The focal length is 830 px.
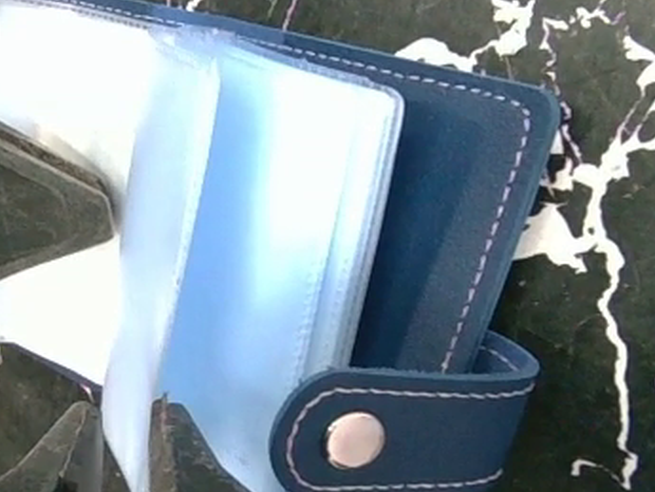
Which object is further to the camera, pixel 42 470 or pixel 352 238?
pixel 352 238

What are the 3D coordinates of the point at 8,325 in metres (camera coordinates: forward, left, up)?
(0.213, 0.087, -0.021)

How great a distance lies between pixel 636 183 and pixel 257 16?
0.084 metres

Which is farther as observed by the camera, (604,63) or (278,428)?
(604,63)

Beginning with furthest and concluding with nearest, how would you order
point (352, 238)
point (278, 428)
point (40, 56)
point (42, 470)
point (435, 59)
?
point (40, 56)
point (435, 59)
point (352, 238)
point (278, 428)
point (42, 470)

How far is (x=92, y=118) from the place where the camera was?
0.185 metres

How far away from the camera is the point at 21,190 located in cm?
17.2

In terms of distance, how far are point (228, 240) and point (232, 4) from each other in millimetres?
61

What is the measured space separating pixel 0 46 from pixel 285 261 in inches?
4.04

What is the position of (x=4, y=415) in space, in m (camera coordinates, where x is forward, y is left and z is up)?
(0.248, 0.103, -0.054)

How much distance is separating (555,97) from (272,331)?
0.060 m

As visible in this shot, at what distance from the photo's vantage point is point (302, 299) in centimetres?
14.8

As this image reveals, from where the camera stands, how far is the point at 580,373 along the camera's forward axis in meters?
0.160

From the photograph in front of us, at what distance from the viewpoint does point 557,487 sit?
0.164m

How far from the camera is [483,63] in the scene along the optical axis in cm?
16.2

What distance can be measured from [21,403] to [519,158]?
17.2 cm

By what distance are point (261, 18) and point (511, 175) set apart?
7.0cm

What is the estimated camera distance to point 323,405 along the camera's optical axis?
125mm

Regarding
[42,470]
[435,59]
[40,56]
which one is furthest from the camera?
[40,56]

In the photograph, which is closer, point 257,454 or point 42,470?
point 42,470

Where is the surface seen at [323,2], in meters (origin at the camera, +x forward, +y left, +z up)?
(0.176, 0.002, 0.049)

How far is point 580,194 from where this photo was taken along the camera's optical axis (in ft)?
0.514

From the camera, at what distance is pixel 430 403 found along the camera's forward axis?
0.438 feet
